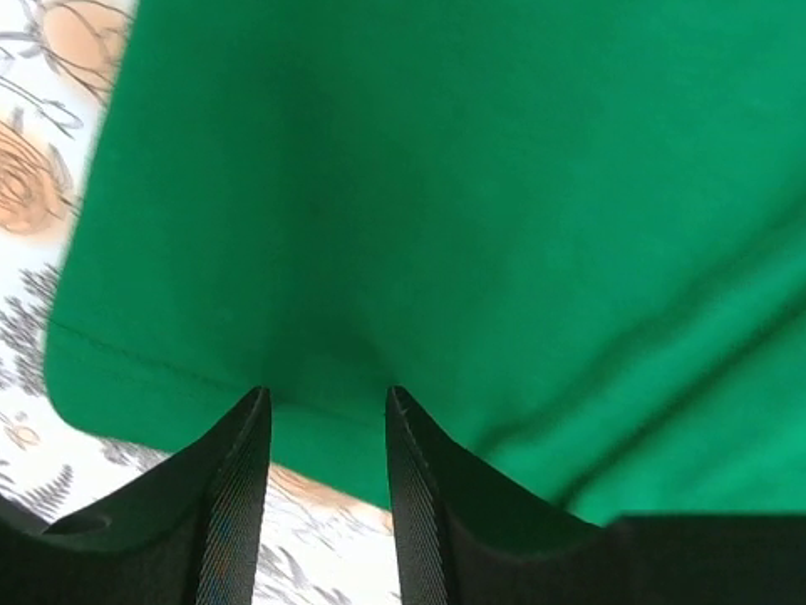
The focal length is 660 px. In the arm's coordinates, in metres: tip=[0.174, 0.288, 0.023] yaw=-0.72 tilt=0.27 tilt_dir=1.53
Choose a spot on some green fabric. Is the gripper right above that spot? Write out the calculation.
Green fabric: at (520, 165)
Going straight down, the gripper lands at: (332, 376)
Gap right in the image: about 0.033 m
Gap up in the image: about 0.056 m
Image right, in the arm's axes = (cos(yaw), sin(yaw)) = (cos(-0.72), sin(-0.72)) = (0.752, -0.659)
Image up, in the arm's axes = (-sin(yaw), cos(yaw)) = (0.659, 0.752)
Move = gap right * image right + gap up * image up = 0.033 * (0.752, -0.659) + 0.056 * (0.659, 0.752) = (0.062, 0.020) m
Target = tip + move = (0.174, 0.288) + (0.062, 0.020) = (0.236, 0.308) m
Distance to move = sqrt(0.062^2 + 0.020^2) = 0.065 m
Lined up (within 0.02 m)? 0.065 >= 0.02, so no
